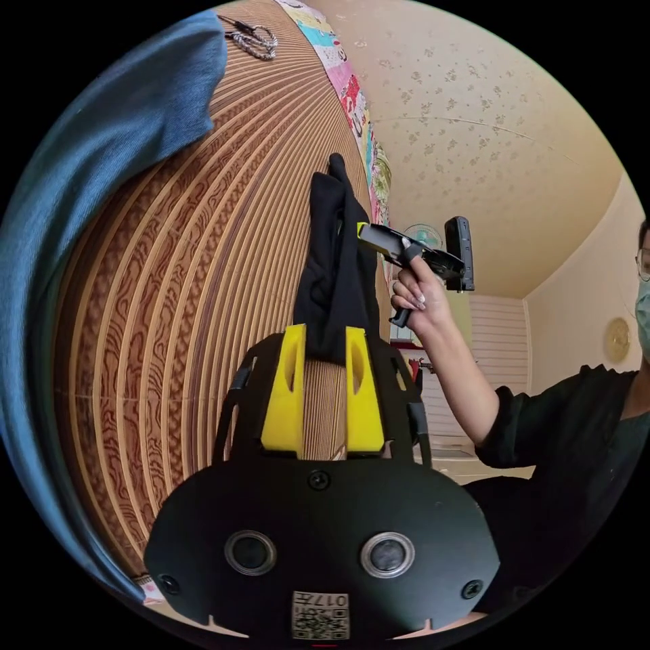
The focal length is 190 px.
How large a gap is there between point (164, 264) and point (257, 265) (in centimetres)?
9.4

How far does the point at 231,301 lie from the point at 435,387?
142.31 inches

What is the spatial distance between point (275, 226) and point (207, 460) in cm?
23.9

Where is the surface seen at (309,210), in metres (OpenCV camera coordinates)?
(-0.028, -0.185, 0.257)

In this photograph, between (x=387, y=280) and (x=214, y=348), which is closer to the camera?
(x=214, y=348)

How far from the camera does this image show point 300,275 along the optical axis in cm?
25.3

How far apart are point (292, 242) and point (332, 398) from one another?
26.9 cm

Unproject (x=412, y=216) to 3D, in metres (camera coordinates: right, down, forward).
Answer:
(0.952, -1.290, 1.783)

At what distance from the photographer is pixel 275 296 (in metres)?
0.20

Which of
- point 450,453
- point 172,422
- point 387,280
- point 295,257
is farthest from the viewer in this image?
point 450,453

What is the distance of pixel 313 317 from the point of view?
0.804 ft

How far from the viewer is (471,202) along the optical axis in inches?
52.69

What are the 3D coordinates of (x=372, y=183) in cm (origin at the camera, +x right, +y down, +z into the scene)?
(28.7, -95.4, 99.4)

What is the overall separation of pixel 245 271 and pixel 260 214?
65 millimetres

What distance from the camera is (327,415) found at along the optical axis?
0.32m

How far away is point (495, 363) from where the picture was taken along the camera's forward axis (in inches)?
105.14

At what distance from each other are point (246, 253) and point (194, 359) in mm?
103

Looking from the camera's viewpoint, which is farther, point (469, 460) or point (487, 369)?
point (487, 369)

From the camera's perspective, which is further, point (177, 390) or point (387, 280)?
point (387, 280)

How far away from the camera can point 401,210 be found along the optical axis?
1.75 meters

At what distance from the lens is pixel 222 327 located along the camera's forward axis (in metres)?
0.14

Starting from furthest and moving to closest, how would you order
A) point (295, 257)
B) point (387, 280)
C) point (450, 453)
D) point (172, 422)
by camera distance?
1. point (450, 453)
2. point (387, 280)
3. point (295, 257)
4. point (172, 422)

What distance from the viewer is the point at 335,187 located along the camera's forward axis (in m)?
0.27
